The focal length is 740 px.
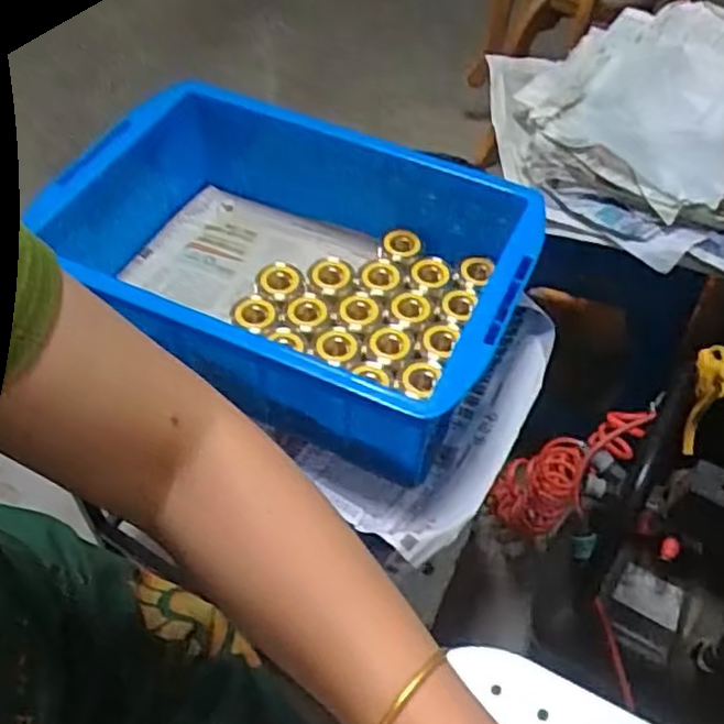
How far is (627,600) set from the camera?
2.837 feet

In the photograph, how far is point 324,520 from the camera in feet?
1.090

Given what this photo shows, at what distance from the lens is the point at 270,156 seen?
0.652 metres

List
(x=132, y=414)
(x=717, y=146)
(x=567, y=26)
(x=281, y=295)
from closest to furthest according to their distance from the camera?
1. (x=132, y=414)
2. (x=281, y=295)
3. (x=717, y=146)
4. (x=567, y=26)

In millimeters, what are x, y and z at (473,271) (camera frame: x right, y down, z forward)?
(94, -76, 621)

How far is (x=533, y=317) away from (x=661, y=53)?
0.593 metres

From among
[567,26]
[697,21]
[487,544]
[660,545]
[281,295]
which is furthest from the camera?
[567,26]

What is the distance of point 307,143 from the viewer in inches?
24.66

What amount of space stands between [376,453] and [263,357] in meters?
0.110

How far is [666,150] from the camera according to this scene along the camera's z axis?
35.49 inches

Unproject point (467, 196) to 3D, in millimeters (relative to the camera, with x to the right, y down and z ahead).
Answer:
(88, -139, 617)

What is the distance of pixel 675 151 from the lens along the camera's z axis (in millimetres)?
899

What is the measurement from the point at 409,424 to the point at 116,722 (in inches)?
9.91

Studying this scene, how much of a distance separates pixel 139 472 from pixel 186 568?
0.048 m

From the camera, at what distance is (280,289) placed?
1.972 feet

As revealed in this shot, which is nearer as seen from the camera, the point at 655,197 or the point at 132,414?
the point at 132,414

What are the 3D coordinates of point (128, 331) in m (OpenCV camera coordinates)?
(-0.105, -0.014, 0.331)

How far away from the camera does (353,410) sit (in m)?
0.489

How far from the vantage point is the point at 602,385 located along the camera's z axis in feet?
3.954

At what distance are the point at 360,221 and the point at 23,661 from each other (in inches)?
17.04

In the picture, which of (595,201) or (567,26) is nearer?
(595,201)

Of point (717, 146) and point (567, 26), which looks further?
point (567, 26)

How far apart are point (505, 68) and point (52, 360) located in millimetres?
789
